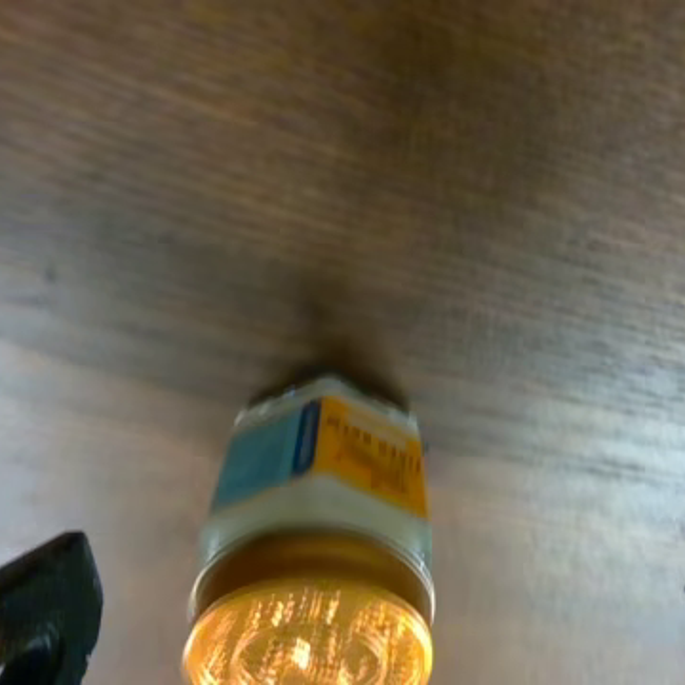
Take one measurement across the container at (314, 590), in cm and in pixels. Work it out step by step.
Actual size: about 3.9 cm
Opposite edges: (202, 530), (429, 530)
Size in pixels = 429 - 202 = 227 px
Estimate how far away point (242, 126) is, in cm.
10.3
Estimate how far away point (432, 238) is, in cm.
11.5
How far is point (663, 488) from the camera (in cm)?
15.0
